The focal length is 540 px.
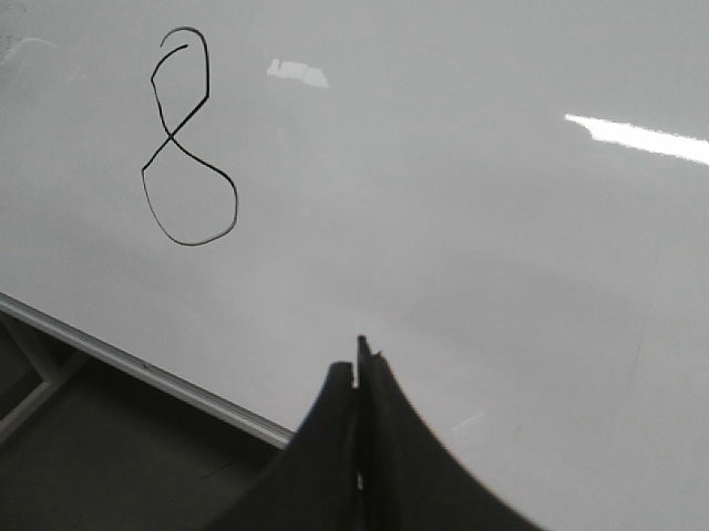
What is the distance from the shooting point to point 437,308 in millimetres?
374

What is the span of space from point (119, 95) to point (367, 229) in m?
0.244

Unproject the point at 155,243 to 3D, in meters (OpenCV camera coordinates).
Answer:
(-0.167, -0.008, 0.468)

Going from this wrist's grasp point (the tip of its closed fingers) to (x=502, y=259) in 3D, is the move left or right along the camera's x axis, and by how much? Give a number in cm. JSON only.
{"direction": "right", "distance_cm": 9.4}

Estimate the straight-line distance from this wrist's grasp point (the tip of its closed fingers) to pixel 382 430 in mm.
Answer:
33

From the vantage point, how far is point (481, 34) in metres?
0.335

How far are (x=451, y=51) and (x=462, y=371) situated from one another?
0.689 feet

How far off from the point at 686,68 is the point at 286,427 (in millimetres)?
367

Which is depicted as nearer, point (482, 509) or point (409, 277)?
point (482, 509)

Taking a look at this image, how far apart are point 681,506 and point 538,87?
26.5 centimetres

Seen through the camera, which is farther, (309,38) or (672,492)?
(309,38)

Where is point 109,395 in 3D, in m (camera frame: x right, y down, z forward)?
(-0.551, 0.326, 1.253)

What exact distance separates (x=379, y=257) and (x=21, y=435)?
114.6cm

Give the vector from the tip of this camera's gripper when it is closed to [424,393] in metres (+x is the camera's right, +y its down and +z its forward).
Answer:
(0.049, 0.068, 0.271)

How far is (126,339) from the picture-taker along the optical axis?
1.643ft

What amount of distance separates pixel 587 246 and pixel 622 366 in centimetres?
7.6

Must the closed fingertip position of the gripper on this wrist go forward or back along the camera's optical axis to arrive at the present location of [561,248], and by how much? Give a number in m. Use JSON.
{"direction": "forward", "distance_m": 0.218}

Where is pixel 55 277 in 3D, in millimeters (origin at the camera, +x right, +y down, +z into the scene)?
(-281, 23, 525)

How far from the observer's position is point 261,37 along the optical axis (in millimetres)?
397

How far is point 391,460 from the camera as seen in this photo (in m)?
0.076

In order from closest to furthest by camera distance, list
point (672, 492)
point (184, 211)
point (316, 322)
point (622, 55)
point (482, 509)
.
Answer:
point (482, 509)
point (622, 55)
point (672, 492)
point (316, 322)
point (184, 211)

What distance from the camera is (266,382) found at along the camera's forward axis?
0.445 meters

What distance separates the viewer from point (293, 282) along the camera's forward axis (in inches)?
16.49

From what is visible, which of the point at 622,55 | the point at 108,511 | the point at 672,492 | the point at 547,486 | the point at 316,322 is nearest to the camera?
the point at 622,55

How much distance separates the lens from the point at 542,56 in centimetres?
32.3

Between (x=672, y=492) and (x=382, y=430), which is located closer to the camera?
(x=382, y=430)

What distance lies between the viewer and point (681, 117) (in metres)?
0.299
